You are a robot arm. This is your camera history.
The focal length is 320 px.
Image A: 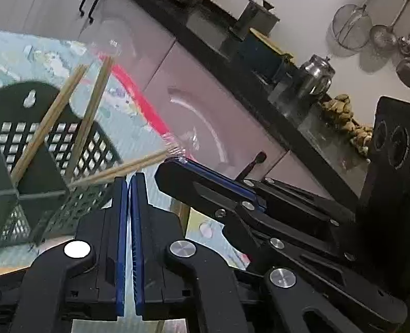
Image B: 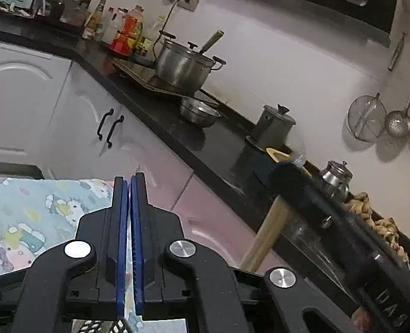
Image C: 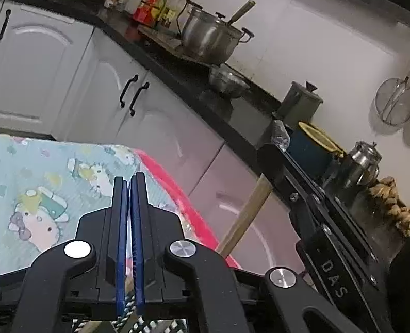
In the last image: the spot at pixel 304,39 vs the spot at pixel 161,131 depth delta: 10.9 inches
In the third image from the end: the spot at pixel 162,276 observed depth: 3.0 inches
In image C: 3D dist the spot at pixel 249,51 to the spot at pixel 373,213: 35.7 inches
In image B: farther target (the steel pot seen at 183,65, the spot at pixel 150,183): The steel pot seen at 183,65
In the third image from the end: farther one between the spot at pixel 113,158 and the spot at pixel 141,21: The spot at pixel 141,21
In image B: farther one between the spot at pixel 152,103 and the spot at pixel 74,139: The spot at pixel 74,139
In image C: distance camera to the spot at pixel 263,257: 27.3 inches
